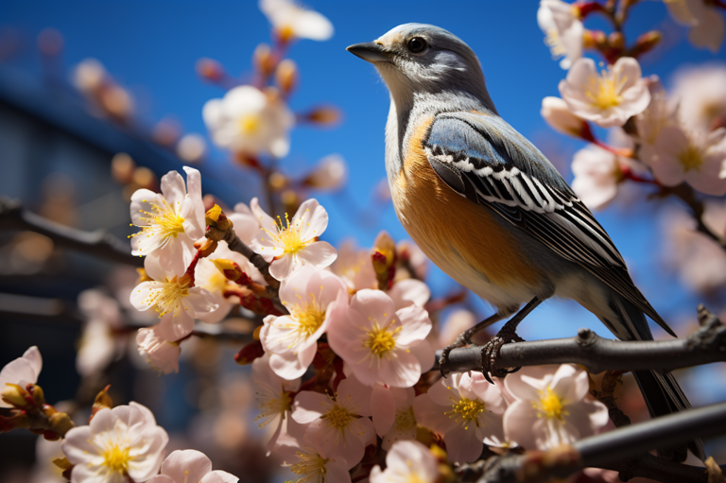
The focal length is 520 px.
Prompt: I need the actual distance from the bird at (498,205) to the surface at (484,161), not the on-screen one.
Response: 1.4 centimetres or so.

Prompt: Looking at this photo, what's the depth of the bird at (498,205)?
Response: That's 14.3 centimetres.

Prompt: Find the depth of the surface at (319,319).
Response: Its depth is about 11.0 centimetres.

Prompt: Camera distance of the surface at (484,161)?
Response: Its depth is about 14.8 centimetres.

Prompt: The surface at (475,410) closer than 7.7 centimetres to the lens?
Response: no

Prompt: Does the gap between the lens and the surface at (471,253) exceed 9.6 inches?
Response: no

